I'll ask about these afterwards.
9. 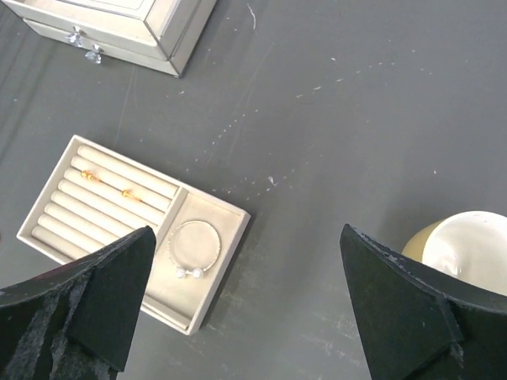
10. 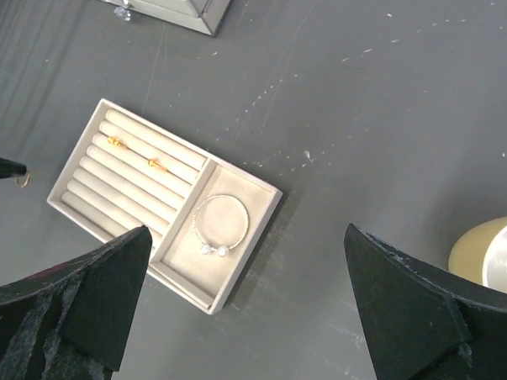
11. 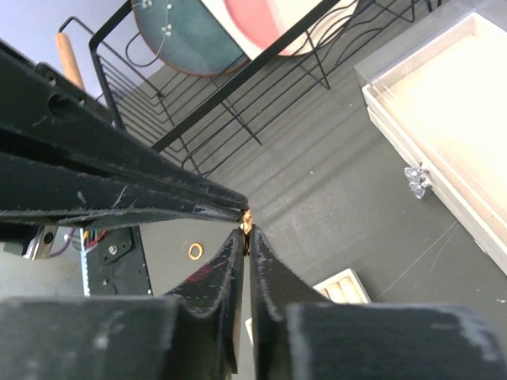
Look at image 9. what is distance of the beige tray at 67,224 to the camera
0.375 m

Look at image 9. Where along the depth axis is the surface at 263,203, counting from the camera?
0.360 m

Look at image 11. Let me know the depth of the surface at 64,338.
0.032 m

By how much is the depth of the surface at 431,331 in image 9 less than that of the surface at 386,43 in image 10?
0.250 m

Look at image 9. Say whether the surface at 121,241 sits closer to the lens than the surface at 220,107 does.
yes

